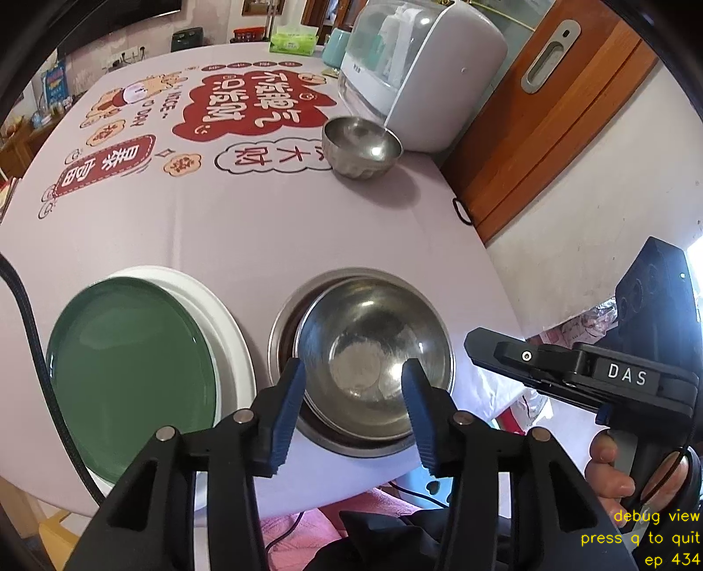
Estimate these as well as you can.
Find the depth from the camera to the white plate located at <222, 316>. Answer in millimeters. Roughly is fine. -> 210 millimetres
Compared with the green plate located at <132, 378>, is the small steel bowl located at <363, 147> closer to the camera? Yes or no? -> no
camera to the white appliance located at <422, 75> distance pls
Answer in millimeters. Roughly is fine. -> 254 millimetres
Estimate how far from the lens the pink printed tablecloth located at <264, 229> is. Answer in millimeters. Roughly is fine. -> 278 millimetres
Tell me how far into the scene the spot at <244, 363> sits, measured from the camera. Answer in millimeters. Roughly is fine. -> 202 millimetres
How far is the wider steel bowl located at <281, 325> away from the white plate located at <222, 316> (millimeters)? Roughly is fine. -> 62 millimetres
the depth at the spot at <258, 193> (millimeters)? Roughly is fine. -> 296 millimetres
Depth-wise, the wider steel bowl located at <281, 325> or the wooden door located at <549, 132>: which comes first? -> the wider steel bowl
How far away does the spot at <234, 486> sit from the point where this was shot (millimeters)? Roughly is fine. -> 50 millimetres
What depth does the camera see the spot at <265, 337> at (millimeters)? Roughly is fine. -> 234 millimetres
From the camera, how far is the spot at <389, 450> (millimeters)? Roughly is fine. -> 175 millimetres
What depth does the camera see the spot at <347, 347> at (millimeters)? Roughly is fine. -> 198 millimetres
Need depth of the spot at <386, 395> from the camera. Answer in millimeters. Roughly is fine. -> 191 millimetres
